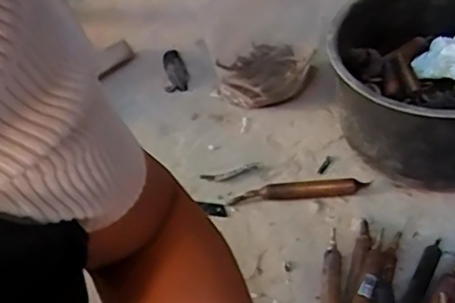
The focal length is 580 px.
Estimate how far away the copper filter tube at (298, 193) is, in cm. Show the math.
Opposite edges: (236, 196), (370, 184)
Actual size ≈ 15.5 cm
Size in pixels = √((370 - 236)² + (196 - 184)²) = 135 px
Distance = focal length · actual size / size in pixels = 580 · 15.5 / 135 = 66.6 cm
